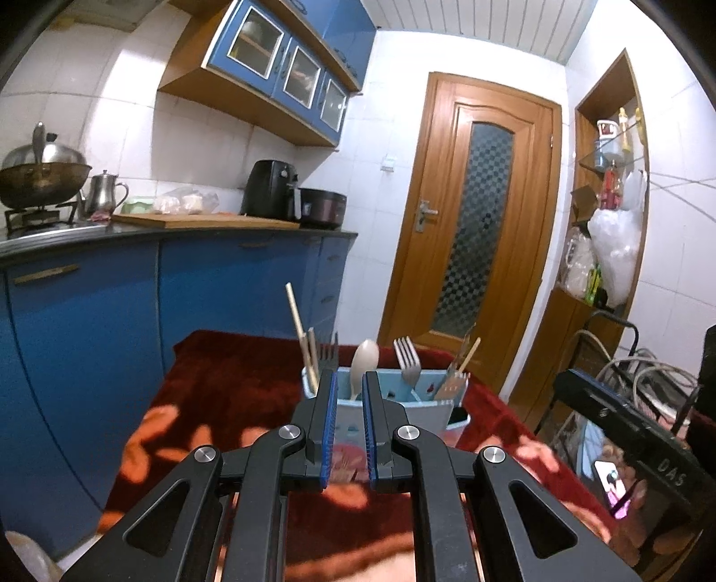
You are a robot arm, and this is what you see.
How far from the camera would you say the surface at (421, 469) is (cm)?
6.2 centimetres

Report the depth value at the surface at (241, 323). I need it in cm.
88.4 centimetres

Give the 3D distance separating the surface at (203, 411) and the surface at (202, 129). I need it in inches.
47.4 inches

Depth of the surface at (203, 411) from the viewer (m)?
0.302 metres

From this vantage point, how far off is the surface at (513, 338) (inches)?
55.8 inches

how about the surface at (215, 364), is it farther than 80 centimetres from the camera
no

